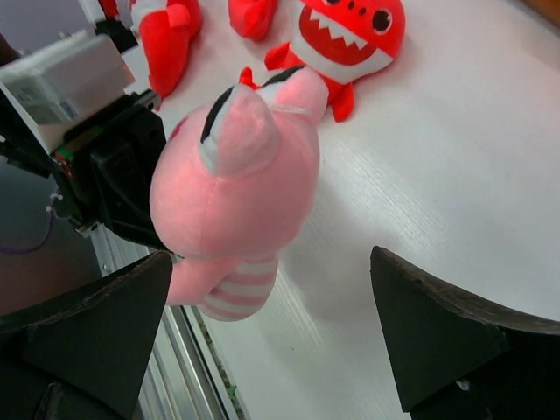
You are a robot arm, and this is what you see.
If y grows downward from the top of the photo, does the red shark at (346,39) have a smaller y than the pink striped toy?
yes
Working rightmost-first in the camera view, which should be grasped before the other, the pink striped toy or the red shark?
the red shark
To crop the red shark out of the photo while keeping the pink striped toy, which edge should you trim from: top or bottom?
top
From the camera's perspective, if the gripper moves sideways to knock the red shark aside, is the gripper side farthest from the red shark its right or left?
left
